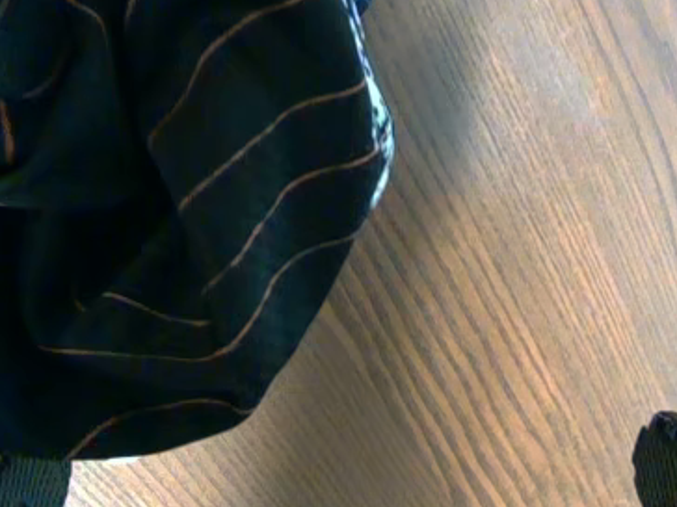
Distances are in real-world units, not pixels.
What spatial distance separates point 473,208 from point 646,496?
186 millimetres

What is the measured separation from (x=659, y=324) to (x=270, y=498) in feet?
0.799

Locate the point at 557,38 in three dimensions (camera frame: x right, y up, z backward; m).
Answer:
(0.105, 0.103, -0.282)

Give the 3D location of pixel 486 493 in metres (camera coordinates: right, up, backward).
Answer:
(0.072, -0.117, -0.295)

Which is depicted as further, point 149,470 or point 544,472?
point 544,472

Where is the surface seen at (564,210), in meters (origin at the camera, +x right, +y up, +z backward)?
(0.113, 0.022, -0.298)

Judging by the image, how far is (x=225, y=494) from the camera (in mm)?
231

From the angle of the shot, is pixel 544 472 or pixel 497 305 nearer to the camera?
pixel 497 305

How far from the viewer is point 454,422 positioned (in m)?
0.280

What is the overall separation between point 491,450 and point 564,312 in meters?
0.078

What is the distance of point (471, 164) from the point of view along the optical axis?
0.267 meters

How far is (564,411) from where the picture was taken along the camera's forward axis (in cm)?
31.5

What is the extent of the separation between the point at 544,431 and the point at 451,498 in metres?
0.063

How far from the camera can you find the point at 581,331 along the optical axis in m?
0.314

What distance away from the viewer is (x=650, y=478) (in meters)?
0.093

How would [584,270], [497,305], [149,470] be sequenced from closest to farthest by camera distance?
1. [149,470]
2. [497,305]
3. [584,270]

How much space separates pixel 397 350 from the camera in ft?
0.853

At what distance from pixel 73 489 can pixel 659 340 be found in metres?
0.311

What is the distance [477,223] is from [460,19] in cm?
9.0

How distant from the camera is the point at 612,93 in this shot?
30.5 centimetres

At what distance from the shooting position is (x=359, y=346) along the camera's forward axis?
0.251 meters

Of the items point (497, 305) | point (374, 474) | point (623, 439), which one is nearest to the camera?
point (374, 474)

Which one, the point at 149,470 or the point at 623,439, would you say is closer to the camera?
the point at 149,470
